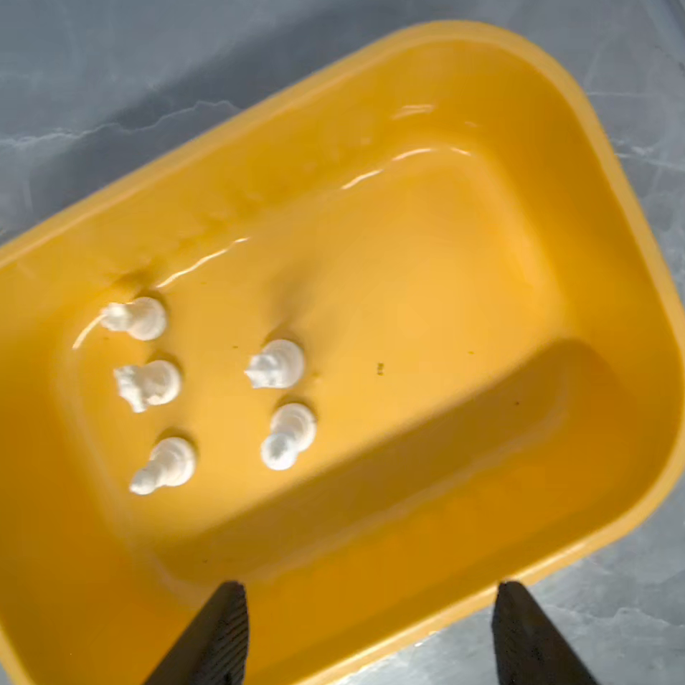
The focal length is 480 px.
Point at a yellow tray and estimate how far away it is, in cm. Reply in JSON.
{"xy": [406, 220], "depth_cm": 21.3}
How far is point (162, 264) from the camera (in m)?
0.210
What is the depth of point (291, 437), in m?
0.209
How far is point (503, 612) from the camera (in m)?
0.089
